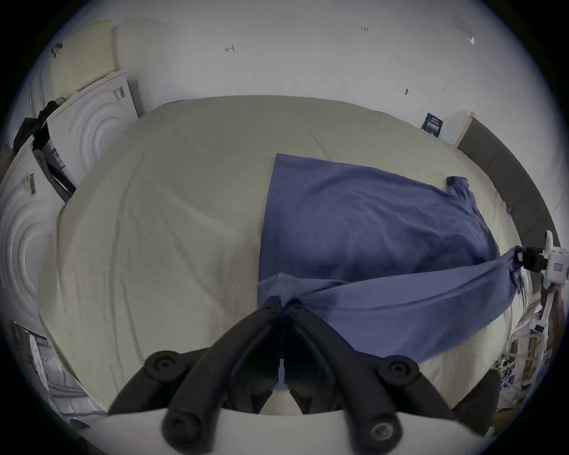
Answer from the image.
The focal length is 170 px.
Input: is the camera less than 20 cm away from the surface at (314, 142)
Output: No
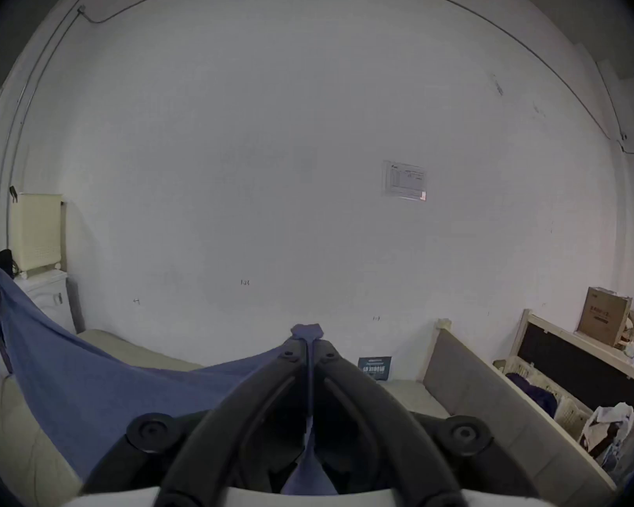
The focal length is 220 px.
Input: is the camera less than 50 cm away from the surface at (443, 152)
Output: No
